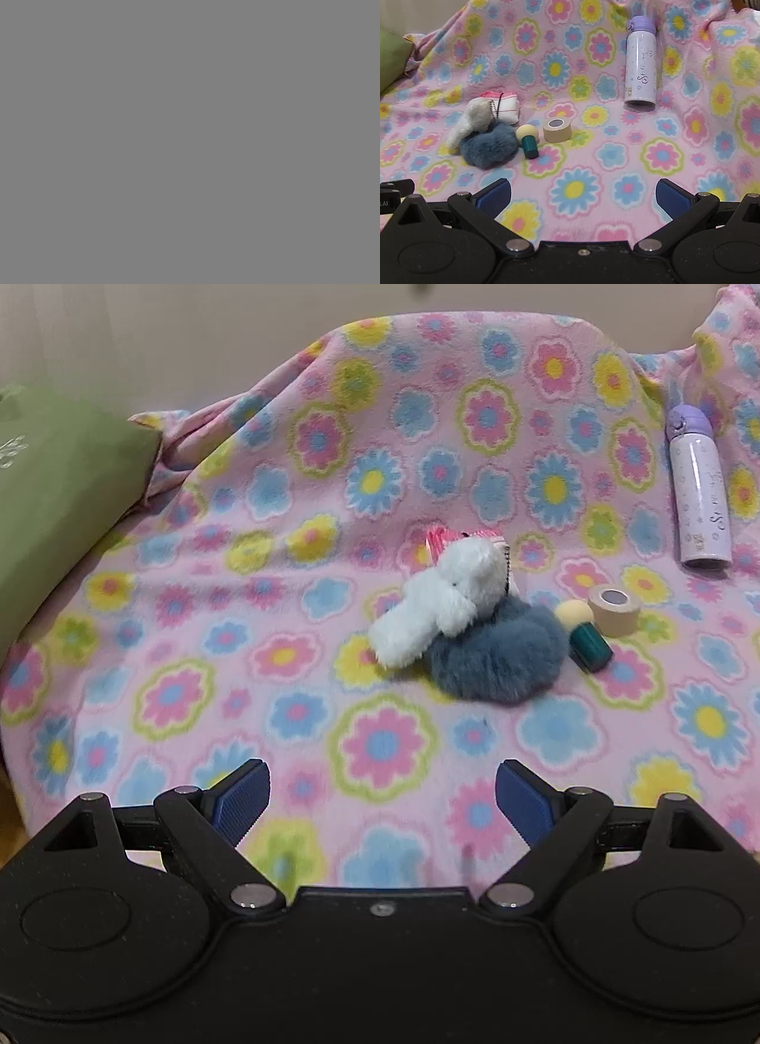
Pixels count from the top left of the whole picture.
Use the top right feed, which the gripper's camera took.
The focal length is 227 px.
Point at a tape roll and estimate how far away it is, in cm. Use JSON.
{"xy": [557, 130], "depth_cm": 36.1}
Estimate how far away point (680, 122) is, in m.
0.377
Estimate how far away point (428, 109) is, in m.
0.437
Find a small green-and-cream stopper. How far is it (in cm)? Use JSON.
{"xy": [528, 142], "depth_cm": 34.2}
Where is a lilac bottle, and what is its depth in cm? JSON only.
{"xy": [640, 65], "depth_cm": 41.2}
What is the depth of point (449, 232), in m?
0.054
